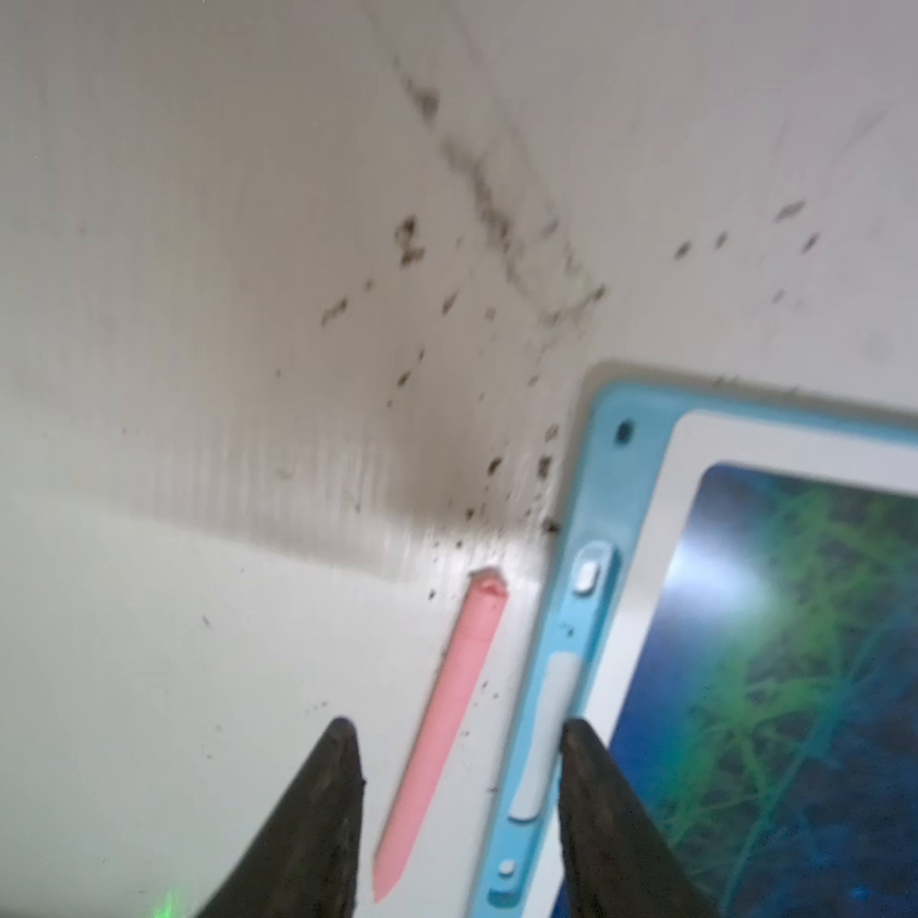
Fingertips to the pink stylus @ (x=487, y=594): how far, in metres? Approx. 0.031 metres
